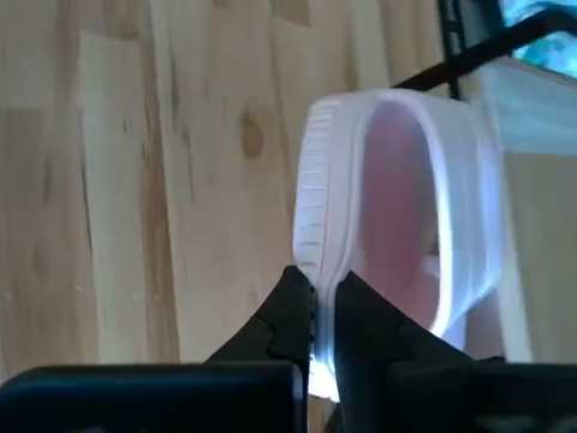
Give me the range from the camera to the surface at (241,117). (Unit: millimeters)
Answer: 283 millimeters from the camera.
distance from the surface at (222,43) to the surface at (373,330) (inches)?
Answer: My estimate is 10.5 inches.
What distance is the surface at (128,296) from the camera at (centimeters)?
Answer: Depth: 22.5 centimeters.
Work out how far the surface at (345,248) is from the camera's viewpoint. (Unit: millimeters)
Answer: The camera is 94 millimeters from the surface at (345,248).
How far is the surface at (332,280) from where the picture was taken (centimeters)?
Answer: Roughly 9.3 centimeters.
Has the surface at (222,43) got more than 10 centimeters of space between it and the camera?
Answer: Yep.
